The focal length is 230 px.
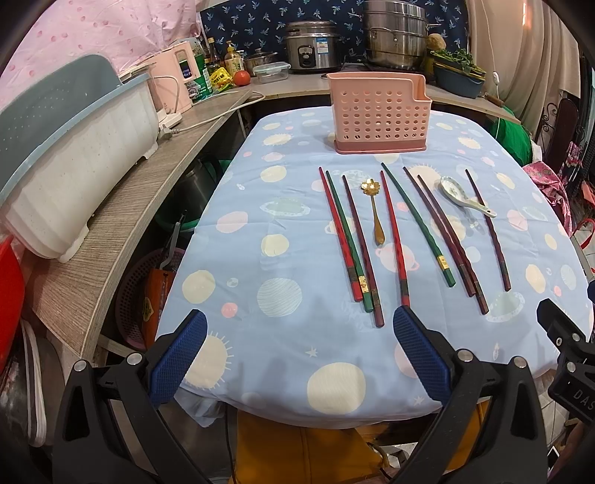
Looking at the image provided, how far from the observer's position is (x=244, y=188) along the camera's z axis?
1.209ft

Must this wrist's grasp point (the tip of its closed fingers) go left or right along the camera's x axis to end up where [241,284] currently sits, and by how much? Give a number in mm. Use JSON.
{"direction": "left", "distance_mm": 66}

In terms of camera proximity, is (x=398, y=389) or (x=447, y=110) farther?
(x=447, y=110)

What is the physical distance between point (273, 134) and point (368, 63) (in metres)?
0.68

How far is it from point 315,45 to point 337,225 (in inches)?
34.58

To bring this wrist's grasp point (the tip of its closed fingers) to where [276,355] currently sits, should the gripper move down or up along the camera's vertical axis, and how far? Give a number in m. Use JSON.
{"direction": "down", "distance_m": 0.074}

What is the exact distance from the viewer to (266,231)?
301 millimetres

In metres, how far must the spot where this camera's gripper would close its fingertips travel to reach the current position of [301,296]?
0.11

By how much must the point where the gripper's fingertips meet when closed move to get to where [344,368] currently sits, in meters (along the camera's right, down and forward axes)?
(0.042, 0.081, 0.053)

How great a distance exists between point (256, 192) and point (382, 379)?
0.31 metres

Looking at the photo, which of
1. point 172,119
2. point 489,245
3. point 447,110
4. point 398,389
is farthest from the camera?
point 447,110

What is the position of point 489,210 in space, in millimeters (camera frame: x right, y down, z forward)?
(257, -41, 226)

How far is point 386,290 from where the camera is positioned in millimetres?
225

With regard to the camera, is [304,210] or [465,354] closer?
[465,354]

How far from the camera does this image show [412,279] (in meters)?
0.23

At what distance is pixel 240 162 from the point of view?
0.43 metres

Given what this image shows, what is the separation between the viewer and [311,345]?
20.2cm

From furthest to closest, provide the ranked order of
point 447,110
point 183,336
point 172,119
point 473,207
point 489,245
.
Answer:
point 447,110 → point 172,119 → point 473,207 → point 489,245 → point 183,336

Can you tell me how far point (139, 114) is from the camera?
311 millimetres

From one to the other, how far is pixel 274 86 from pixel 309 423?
93.0 cm

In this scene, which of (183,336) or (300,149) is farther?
(300,149)

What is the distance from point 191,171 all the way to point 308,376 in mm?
584

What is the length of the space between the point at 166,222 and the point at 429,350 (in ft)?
2.27

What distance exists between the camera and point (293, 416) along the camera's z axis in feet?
0.56

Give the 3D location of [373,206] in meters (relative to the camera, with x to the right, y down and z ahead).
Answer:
(0.105, -0.049, 0.304)

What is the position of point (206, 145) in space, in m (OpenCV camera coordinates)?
(-0.309, -0.320, 0.674)

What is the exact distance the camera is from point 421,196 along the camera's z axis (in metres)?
0.30
